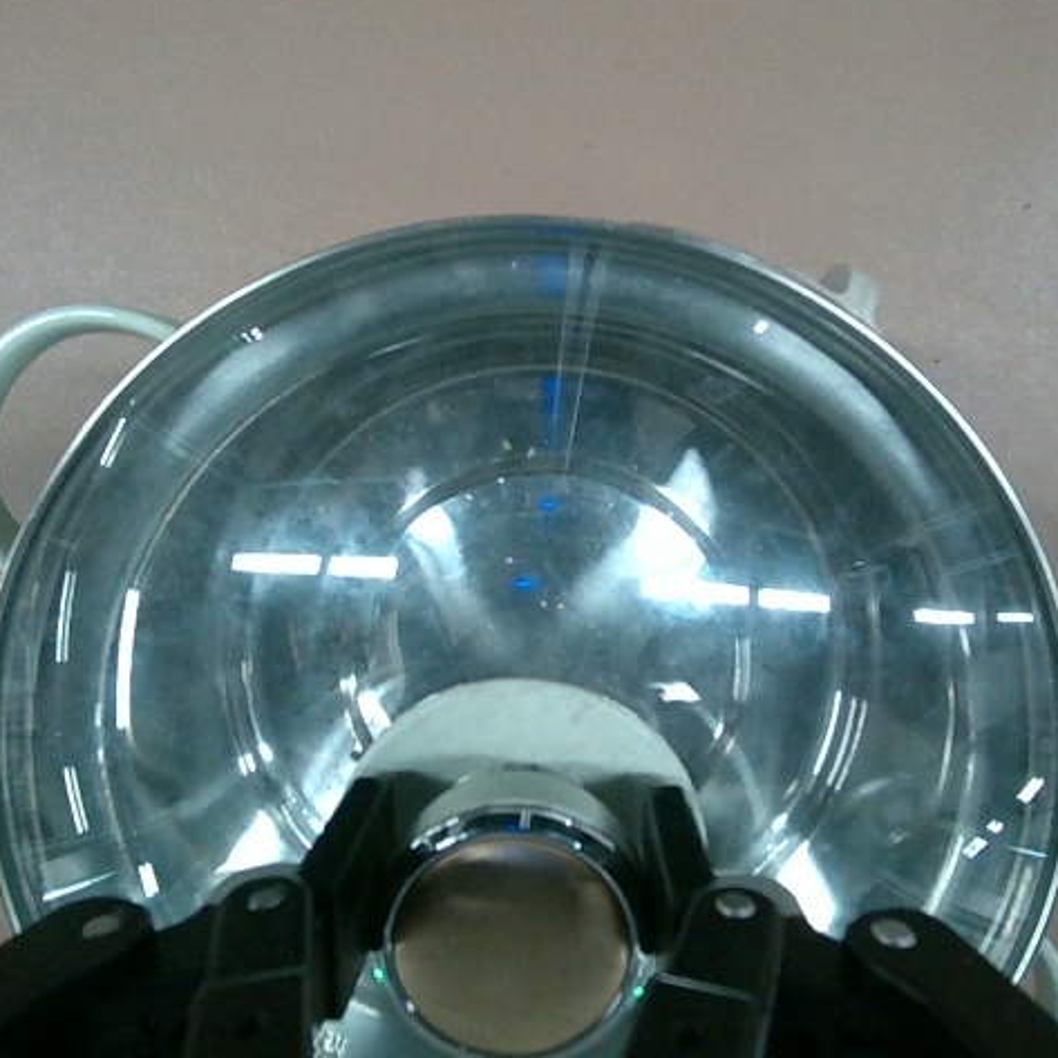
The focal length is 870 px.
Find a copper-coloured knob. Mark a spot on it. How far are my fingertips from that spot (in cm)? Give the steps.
Where the fingertips would meet: pixel (518, 858), depth: about 16.4 cm
Copper-coloured knob: pixel (515, 945), depth: about 13.5 cm
Ahead = object depth - fingertip depth = 13.5 - 16.4 = -2.9 cm
Right of the fingertips: about 0.1 cm
Down from the fingertips: about 0.2 cm
Total distance = sqrt(ahead^2 + right^2 + down^2) = sqrt((-2.9)^2 + 0.1^2 + 0.2^2) = 2.9 cm
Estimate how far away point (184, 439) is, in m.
0.192
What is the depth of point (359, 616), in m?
0.247
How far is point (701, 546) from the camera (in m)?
0.244
